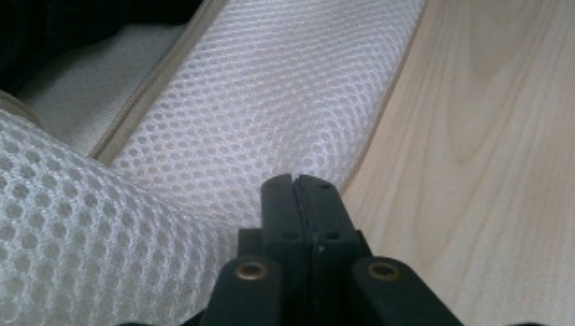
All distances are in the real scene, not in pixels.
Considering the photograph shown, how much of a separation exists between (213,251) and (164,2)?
4.61 inches

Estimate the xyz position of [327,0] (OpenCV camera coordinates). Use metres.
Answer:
(0.016, -0.067, 0.167)

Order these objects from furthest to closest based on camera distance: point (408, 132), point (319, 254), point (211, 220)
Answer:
point (408, 132) > point (211, 220) > point (319, 254)

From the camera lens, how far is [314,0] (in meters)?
0.17

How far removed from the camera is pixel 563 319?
108mm

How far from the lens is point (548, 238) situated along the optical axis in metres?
0.12

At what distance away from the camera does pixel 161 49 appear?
151mm

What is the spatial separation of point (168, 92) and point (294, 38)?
0.05m

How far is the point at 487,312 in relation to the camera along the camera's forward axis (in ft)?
0.35

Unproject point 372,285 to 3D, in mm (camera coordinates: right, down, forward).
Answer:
(13, 20, 63)

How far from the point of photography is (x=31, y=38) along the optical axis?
144mm

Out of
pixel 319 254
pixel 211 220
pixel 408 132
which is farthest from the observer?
pixel 408 132

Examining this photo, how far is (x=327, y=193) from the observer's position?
9.1 centimetres

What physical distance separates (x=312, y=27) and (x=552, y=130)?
0.305ft

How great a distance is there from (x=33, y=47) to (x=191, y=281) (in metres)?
0.12

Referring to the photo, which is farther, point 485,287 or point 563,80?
point 563,80

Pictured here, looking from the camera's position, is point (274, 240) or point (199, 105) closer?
point (274, 240)

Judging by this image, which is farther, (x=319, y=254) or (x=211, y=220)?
(x=211, y=220)

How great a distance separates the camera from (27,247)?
6.6 cm

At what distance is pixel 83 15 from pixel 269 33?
75 mm

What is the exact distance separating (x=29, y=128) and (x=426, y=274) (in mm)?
107

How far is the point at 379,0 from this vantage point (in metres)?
0.17

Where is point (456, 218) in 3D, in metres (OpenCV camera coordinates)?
(0.051, 0.017, 0.122)
